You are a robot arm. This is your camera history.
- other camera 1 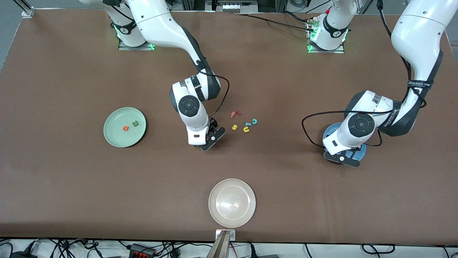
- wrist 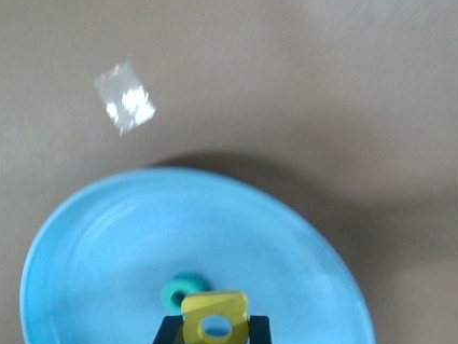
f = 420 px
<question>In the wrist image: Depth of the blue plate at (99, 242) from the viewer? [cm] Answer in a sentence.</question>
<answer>The camera's distance to the blue plate at (99, 242) comes out to 23.0 centimetres.</answer>
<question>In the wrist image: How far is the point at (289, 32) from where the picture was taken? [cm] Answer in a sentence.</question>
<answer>The photo places the point at (289, 32) at a depth of 19.0 centimetres.</answer>
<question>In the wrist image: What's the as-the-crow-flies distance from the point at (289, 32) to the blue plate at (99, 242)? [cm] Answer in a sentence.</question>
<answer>The segment joining the point at (289, 32) and the blue plate at (99, 242) has a length of 14.7 centimetres.</answer>
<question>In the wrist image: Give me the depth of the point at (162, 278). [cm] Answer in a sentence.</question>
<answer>Seen from the camera, the point at (162, 278) lies at a depth of 23.3 centimetres.</answer>
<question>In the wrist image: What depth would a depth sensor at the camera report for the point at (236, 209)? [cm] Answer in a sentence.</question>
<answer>The camera is separated from the point at (236, 209) by 20.5 centimetres.</answer>
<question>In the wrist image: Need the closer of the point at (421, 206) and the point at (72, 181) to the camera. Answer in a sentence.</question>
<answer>Weighing the point at (421, 206) against the point at (72, 181) for camera distance, the nearer is the point at (421, 206).</answer>
